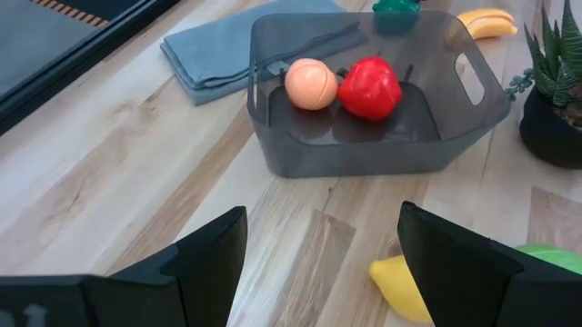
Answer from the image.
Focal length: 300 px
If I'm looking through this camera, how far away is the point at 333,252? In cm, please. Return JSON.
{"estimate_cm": 23.9}
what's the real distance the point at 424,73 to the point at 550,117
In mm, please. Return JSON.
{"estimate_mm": 122}
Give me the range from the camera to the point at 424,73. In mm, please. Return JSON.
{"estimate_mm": 323}
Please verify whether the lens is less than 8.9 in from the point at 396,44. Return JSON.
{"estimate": false}
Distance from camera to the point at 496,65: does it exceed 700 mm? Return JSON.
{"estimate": false}
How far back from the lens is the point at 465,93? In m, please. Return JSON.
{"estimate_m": 0.265}
